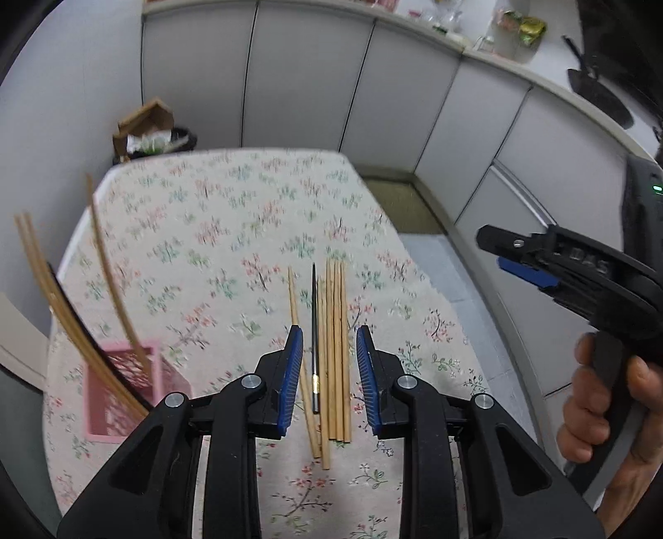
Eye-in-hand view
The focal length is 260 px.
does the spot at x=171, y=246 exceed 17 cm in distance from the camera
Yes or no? Yes.
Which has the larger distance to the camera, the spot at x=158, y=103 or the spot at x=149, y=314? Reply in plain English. The spot at x=158, y=103 is the more distant one.
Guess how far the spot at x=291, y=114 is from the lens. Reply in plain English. Its depth is about 81.5 cm.
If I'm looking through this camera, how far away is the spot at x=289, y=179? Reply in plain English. The spot at x=289, y=179 sits about 47.0 cm away.
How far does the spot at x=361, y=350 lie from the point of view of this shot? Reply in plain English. The camera is 10.6 cm from the spot at x=361, y=350.
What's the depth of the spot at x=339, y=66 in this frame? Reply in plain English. The camera is 69.3 cm from the spot at x=339, y=66.
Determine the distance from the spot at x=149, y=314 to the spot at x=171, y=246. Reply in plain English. Roughly 11.1 cm in a straight line.
